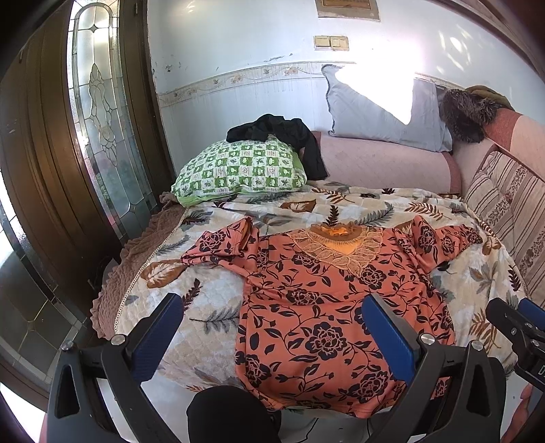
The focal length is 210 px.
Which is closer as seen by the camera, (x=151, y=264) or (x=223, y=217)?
(x=151, y=264)

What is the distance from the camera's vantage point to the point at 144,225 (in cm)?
108.4

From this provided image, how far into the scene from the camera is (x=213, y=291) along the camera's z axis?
0.470 meters

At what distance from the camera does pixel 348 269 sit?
484mm

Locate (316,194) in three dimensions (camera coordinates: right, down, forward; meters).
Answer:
(0.179, -0.158, 0.812)

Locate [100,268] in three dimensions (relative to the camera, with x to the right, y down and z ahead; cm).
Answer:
(-84.6, 16.6, 76.6)

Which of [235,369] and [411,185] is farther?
[411,185]

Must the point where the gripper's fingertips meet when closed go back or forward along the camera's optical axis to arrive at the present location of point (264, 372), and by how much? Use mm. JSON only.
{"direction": "forward", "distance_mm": 186}

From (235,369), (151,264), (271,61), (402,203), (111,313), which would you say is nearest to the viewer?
(235,369)

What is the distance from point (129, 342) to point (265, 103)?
1.190 meters

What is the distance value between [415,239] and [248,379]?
56.5 cm

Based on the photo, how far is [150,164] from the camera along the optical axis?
1.076m

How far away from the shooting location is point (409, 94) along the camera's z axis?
0.661 m

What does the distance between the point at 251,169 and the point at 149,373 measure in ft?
2.431

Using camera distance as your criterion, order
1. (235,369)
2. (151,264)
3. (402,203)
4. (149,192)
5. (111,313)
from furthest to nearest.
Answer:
(149,192), (402,203), (151,264), (111,313), (235,369)

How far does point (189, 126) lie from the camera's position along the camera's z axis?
1.146m

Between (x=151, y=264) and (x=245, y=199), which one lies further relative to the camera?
(x=245, y=199)

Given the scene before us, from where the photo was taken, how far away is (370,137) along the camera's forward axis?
0.816 meters

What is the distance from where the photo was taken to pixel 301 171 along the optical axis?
2.612 ft

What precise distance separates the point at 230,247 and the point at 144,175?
91.3 cm

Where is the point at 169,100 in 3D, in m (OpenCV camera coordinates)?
(-0.672, -0.880, 1.048)

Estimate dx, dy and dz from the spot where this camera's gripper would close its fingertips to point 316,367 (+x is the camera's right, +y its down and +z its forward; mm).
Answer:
(80, 205, 183)

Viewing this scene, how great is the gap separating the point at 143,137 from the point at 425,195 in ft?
4.941

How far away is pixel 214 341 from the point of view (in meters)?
0.373

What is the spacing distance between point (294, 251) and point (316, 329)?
0.766 feet

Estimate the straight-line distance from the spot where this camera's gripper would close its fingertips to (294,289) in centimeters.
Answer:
33.3

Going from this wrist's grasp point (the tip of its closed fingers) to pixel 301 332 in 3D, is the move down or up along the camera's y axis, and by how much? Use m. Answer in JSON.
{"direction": "down", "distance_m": 0.144}
